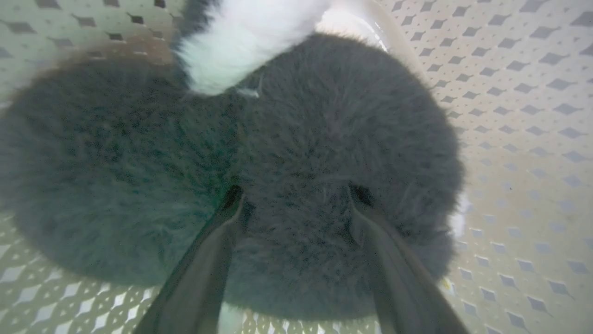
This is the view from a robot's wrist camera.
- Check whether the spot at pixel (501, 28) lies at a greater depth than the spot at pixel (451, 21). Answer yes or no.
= No.
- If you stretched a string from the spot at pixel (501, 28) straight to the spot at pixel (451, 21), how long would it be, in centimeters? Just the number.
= 3.4
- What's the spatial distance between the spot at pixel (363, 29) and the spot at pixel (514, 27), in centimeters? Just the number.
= 11.2
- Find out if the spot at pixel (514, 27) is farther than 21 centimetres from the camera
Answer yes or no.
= No.
